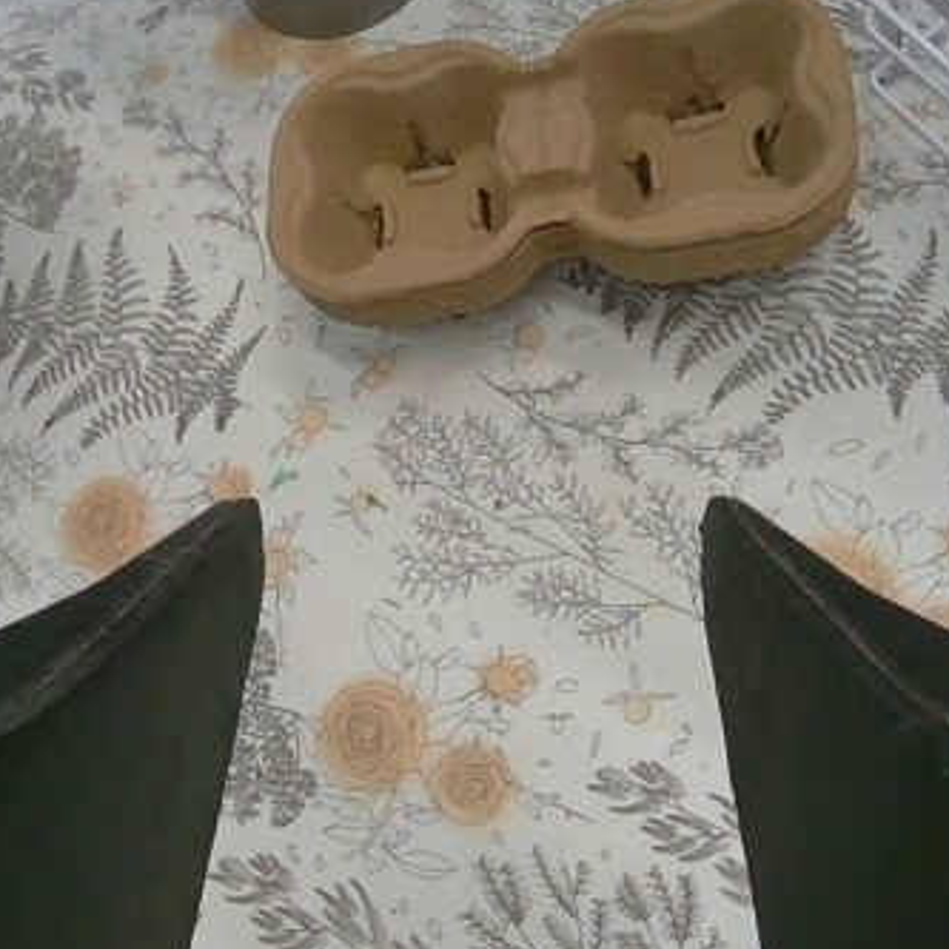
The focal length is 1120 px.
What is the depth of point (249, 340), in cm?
48.2
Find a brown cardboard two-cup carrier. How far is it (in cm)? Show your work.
Pixel: (679, 143)
Endpoints: (269, 212), (854, 101)
Size in the image = √((854 − 269)² + (212 − 101)²) = 595 px
Physical size ≈ 21.3 cm
Distance from the camera = focal length × physical size ÷ size in the image = 1120 × 21.3 ÷ 595 = 40.1 cm
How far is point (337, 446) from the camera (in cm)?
45.5
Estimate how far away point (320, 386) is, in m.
0.466
